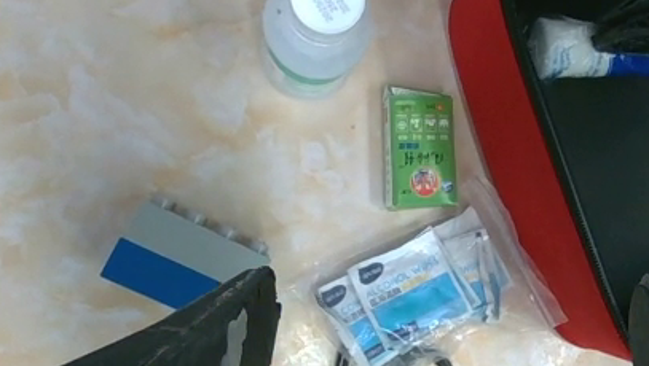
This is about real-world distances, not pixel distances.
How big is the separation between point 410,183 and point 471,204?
4.1 centimetres

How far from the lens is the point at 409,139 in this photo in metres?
0.35

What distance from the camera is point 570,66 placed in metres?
0.35

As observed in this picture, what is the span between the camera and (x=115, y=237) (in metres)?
0.35

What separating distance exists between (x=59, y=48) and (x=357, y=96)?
143 millimetres

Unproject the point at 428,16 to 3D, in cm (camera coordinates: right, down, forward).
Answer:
(5.7, -9.0, 37.3)

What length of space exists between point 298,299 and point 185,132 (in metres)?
0.10

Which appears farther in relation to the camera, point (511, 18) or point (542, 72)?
point (542, 72)

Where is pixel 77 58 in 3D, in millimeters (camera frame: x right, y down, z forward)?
(-115, -59, 355)

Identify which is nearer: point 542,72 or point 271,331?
point 271,331

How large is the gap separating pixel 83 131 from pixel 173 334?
0.27 meters

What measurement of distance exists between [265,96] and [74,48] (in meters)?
0.09

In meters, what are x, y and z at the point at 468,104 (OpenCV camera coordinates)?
(0.078, -0.043, 0.367)

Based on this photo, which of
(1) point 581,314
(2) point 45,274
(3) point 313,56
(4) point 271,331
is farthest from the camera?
(2) point 45,274

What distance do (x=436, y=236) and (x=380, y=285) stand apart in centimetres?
3.9

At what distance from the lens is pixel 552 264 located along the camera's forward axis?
331 millimetres

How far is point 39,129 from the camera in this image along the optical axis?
351 millimetres

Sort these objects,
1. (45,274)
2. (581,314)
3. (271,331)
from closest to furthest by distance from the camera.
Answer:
1. (271,331)
2. (581,314)
3. (45,274)

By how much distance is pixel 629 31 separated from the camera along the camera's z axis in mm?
309

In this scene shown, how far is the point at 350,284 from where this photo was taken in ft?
1.16

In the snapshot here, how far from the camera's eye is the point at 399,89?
1.161 ft

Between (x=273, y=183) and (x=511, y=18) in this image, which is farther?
(x=273, y=183)

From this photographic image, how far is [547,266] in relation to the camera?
1.109 ft
